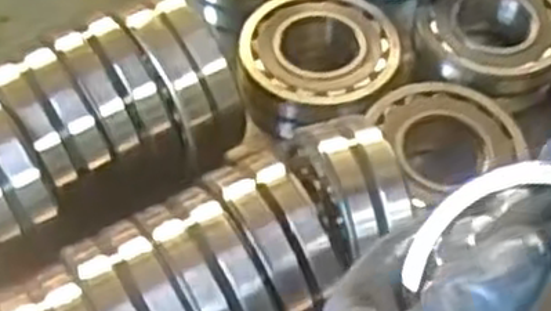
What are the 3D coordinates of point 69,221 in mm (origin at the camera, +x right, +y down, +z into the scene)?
(-125, 40, 609)

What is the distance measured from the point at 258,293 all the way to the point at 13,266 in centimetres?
15.7

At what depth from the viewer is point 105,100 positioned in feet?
2.00

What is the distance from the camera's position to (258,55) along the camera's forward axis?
719 millimetres

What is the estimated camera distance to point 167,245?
53.3cm

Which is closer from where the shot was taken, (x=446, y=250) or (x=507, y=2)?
(x=446, y=250)

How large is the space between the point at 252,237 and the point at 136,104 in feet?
0.43

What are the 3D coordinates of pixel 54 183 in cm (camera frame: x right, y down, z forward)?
(-13.1, 1.6, 59.6)

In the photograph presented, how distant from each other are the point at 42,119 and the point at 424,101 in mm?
264

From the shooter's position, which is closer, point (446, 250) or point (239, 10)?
point (446, 250)

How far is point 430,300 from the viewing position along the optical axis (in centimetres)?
35.8

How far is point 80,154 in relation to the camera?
60.4 centimetres

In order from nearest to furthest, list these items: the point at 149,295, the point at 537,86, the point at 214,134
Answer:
the point at 149,295
the point at 214,134
the point at 537,86

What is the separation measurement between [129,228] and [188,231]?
0.116 feet

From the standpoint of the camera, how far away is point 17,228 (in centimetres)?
58.5

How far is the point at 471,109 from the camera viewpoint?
0.69 m

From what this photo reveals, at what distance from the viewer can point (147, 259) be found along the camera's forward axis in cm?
52.8

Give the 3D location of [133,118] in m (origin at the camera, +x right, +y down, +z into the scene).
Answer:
(-0.088, -0.023, 0.616)

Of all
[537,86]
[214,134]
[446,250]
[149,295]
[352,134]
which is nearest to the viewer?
[446,250]

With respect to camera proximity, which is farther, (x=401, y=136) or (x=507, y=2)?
(x=507, y=2)

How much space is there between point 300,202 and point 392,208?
0.176ft

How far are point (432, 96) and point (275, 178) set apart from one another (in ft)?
0.61

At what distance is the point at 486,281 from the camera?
0.35 meters
